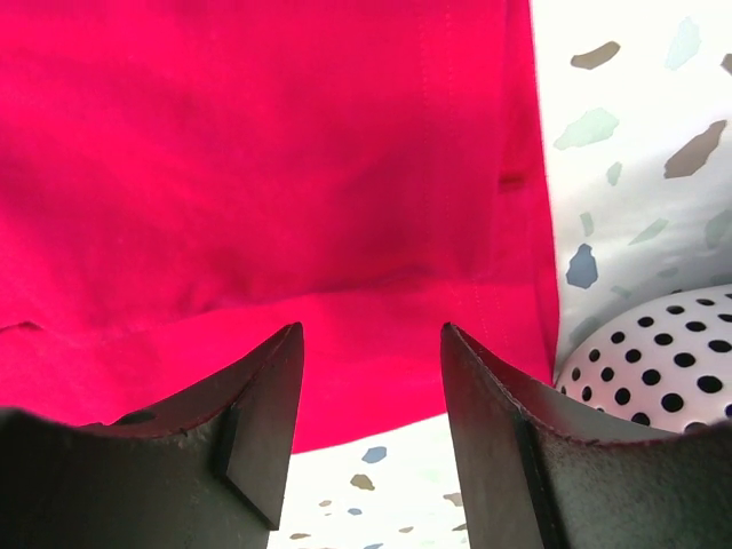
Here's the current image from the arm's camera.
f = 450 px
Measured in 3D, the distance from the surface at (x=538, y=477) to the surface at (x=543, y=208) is 12 cm.
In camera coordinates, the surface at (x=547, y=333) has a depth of 19 cm.
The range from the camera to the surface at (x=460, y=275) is 17 cm.
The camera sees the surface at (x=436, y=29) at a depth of 12 cm.
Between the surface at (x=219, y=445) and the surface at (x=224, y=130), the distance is 10 cm.
